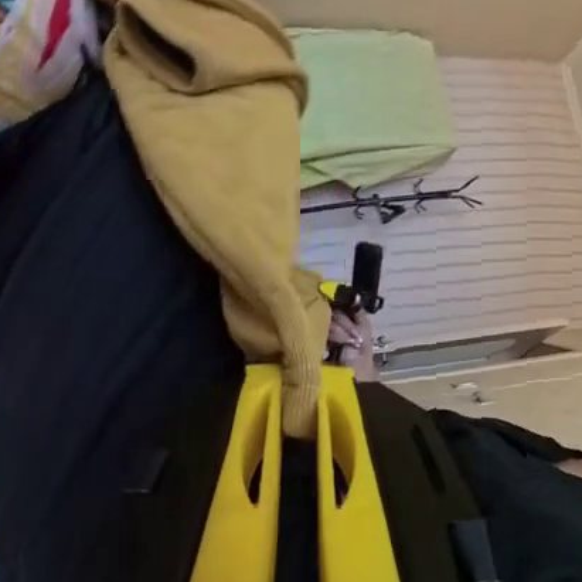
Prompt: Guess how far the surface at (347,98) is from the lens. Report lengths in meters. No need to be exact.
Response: 2.21 m

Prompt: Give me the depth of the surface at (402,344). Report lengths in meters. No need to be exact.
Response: 1.87 m

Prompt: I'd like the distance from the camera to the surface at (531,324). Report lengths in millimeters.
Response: 1823 mm

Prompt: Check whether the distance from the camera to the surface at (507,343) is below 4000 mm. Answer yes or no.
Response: yes

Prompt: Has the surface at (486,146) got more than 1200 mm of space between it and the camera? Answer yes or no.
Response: yes

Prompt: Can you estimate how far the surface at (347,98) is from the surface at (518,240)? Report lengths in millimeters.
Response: 1486 mm

